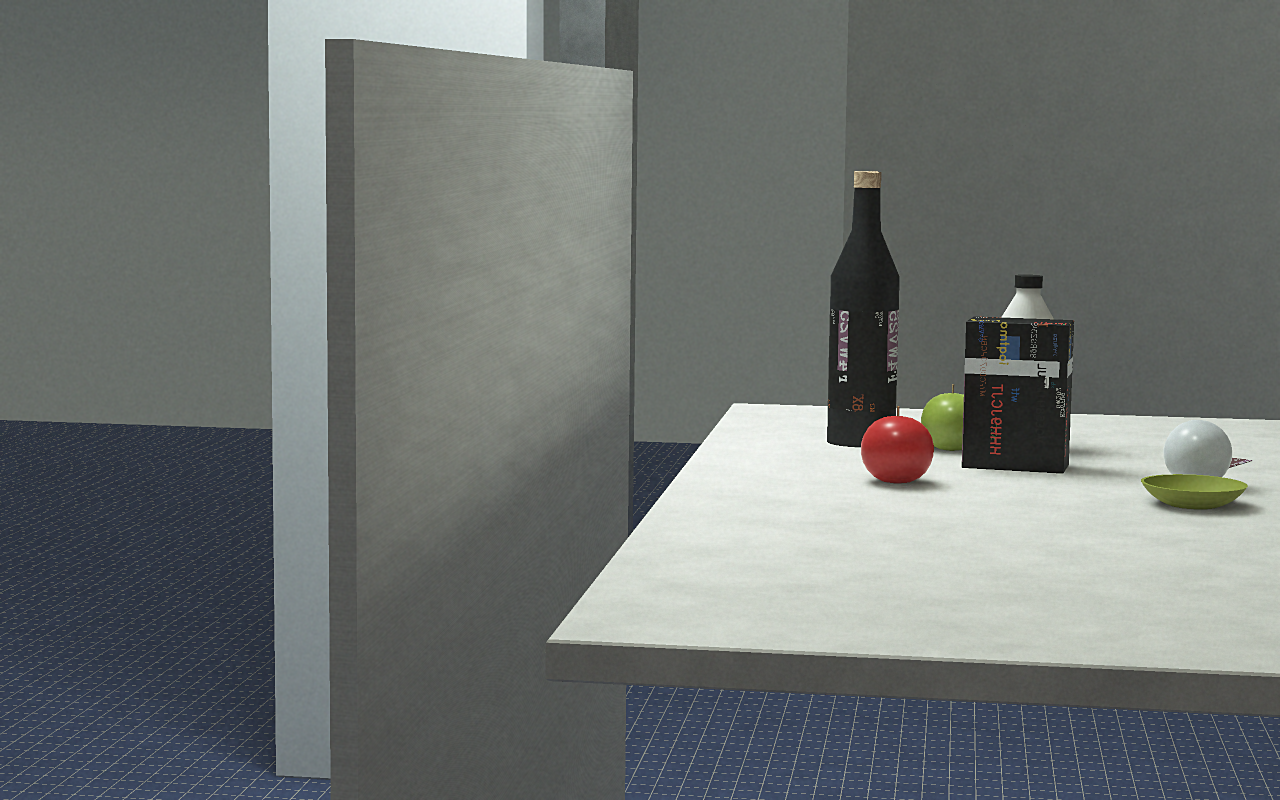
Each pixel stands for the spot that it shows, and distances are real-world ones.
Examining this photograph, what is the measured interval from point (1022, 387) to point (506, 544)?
57.8cm

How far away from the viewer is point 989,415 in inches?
89.69

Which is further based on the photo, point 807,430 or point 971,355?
point 807,430

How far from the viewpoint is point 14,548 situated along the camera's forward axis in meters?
5.128

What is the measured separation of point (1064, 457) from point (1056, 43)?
4133mm

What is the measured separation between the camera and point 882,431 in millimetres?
2169

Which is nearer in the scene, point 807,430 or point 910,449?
point 910,449

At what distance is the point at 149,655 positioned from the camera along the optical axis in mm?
4156

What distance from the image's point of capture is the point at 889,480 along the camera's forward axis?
85.79 inches

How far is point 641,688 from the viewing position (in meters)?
3.962

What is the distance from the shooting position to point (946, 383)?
6.775 m

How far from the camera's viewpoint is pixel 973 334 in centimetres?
227.2

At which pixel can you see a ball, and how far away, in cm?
(1198, 449), 216.1 cm

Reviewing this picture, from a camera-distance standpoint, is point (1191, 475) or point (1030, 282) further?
point (1030, 282)

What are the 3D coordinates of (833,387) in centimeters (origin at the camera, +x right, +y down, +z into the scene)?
(21.4, -1.4, 243.5)

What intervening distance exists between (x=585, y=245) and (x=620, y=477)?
1.347 ft

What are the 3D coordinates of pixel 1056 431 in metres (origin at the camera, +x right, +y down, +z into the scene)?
(0.428, 0.032, 2.261)

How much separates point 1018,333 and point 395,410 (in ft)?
2.788

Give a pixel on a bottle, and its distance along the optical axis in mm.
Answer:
(862, 323), 2405 mm
